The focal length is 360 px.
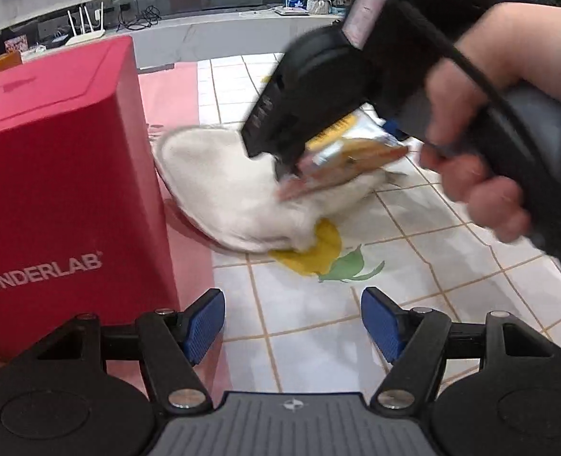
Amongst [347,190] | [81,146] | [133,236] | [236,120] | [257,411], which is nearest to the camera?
[257,411]

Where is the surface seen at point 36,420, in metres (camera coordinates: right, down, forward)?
(-0.046, 0.037, 0.048)

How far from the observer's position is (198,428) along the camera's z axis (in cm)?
5.5

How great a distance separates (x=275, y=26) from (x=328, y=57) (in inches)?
62.71

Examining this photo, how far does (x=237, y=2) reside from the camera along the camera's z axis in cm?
158.7

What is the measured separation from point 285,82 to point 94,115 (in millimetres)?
90

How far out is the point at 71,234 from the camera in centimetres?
12.0

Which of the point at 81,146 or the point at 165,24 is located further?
the point at 165,24

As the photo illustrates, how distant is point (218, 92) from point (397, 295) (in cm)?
33.4

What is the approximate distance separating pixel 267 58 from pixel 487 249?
0.44 meters

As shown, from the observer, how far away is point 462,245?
0.22 m

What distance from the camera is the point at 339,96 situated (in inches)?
6.33

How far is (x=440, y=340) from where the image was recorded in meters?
0.08

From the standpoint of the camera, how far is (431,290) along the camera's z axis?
0.19 m

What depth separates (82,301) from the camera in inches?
5.69

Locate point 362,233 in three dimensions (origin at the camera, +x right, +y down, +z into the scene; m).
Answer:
(0.053, 0.004, 0.227)

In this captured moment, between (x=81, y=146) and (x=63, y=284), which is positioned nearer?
(x=81, y=146)
